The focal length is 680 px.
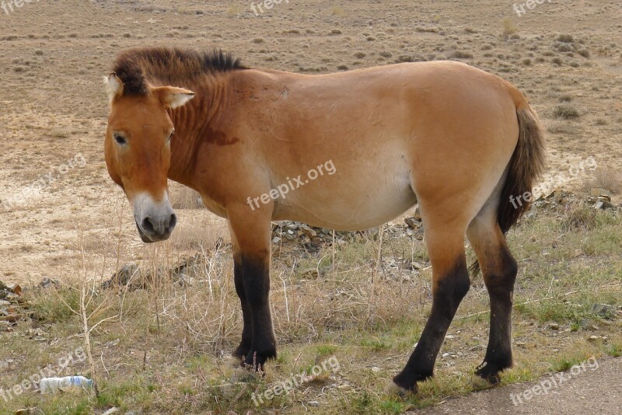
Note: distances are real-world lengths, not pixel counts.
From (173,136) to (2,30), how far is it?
3970 cm

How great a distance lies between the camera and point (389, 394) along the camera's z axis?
4.80 metres

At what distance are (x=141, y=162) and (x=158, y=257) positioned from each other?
3081 mm

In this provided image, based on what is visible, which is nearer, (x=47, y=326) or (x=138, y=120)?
(x=138, y=120)

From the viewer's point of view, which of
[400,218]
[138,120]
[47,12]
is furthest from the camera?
[47,12]

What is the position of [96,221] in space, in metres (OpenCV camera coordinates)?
(-3.82, 0.24, 12.21)

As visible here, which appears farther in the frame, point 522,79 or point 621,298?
point 522,79

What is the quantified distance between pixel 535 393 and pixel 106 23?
1690 inches

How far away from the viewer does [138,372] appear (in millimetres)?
5621

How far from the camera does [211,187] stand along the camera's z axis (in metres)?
4.91

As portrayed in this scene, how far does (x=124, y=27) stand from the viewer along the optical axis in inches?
1660

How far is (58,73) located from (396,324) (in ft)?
79.0

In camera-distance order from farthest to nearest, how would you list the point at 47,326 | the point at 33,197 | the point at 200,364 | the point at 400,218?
the point at 33,197, the point at 400,218, the point at 47,326, the point at 200,364

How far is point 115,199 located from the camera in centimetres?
1331

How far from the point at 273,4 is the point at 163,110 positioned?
50.8 meters

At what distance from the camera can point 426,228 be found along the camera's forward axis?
186 inches

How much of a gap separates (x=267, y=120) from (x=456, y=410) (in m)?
2.41

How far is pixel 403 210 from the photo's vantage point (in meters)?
4.95

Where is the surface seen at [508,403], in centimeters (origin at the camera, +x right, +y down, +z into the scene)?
(136, 136, 474)

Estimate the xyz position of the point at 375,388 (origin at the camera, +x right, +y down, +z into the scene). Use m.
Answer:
(0.47, 1.32, 5.00)

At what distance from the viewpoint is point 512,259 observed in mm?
5023

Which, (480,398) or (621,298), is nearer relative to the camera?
(480,398)

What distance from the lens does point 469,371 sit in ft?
17.3
